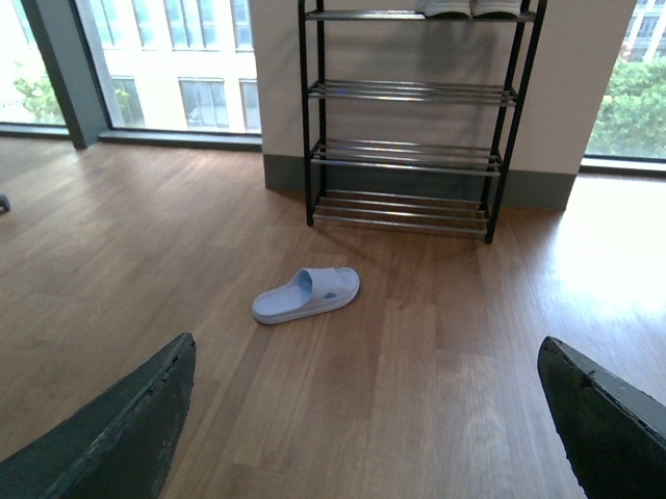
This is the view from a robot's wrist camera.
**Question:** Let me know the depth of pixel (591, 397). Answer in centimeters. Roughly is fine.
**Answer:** About 8 cm.

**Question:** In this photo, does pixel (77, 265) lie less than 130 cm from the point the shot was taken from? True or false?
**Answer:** True.

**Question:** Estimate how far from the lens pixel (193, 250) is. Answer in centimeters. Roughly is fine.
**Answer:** About 107 cm.

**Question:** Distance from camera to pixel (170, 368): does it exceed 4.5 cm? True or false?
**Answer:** True.

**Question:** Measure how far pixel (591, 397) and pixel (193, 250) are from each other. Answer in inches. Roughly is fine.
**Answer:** About 42 in.

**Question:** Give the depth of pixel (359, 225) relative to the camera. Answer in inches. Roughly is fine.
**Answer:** About 47 in.

